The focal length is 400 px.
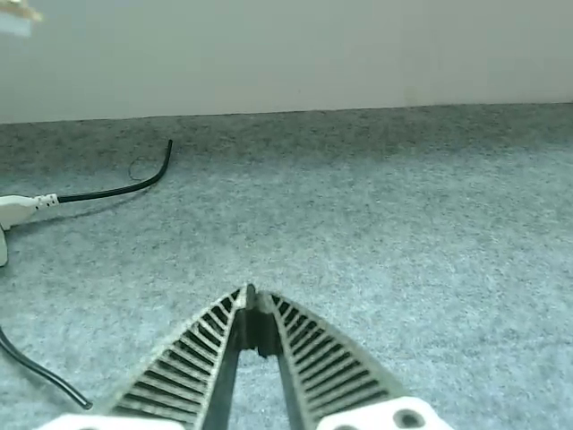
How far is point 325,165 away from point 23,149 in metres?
0.28

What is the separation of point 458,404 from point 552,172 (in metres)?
0.26

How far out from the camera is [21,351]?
21.5 cm

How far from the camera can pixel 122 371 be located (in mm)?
210

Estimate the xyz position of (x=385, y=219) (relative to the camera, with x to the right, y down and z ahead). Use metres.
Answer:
(0.067, 0.003, 0.305)

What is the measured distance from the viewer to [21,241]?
279 mm

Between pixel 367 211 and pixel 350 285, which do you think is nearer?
pixel 350 285

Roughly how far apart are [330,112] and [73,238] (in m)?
0.28

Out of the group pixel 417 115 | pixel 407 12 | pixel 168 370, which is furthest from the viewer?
pixel 417 115

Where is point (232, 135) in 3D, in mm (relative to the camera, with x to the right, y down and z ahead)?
(-63, -78, 396)

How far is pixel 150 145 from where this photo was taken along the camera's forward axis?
378 millimetres

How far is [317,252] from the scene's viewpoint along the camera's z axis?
0.913ft

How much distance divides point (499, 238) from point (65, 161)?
0.36 m

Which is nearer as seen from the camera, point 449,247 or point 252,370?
point 252,370

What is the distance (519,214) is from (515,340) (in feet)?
0.40

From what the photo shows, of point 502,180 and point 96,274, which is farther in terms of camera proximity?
point 502,180

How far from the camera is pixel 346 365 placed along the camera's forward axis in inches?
3.57

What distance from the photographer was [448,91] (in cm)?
45.3

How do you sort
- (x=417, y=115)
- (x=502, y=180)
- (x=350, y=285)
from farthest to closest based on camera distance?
(x=417, y=115), (x=502, y=180), (x=350, y=285)

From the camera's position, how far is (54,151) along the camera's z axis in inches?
14.45

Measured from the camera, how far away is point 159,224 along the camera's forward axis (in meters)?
0.30

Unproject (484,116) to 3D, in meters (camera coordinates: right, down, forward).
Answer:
(0.205, -0.107, 0.441)

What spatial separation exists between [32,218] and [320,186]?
0.716ft
